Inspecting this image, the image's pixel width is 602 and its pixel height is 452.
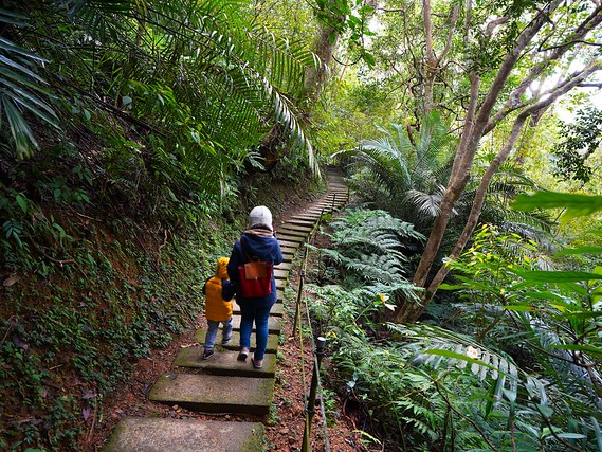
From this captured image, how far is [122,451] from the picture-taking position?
2.03m

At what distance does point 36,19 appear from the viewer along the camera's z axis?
2148 millimetres

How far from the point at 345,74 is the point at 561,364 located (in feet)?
46.9

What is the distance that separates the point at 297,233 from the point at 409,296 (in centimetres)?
293

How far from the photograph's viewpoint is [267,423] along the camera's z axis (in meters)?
2.52

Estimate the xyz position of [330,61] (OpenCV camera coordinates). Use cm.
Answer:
(61, -335, 696)

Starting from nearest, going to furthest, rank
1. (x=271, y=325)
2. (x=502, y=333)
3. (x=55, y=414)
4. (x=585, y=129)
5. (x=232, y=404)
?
(x=55, y=414) < (x=232, y=404) < (x=502, y=333) < (x=271, y=325) < (x=585, y=129)

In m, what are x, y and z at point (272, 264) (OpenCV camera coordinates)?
(-0.24, 0.32, 2.85)

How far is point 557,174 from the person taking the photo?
20.3 ft

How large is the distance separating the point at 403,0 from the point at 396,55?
136cm

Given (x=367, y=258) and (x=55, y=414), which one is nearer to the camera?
(x=55, y=414)

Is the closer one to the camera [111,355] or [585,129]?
[111,355]

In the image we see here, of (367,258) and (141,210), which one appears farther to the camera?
(367,258)

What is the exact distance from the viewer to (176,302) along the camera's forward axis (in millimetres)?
3588

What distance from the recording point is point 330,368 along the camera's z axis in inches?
142

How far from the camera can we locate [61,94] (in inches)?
99.2

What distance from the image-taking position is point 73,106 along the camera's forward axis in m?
2.60

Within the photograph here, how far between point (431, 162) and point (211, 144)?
268 inches

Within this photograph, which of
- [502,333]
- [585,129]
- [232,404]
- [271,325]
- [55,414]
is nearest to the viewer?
[55,414]

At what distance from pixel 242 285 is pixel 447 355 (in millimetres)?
1915

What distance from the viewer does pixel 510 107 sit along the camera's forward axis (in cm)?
521

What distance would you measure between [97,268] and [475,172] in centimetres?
824

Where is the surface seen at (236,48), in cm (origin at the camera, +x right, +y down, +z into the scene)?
(-54, -149, 286)
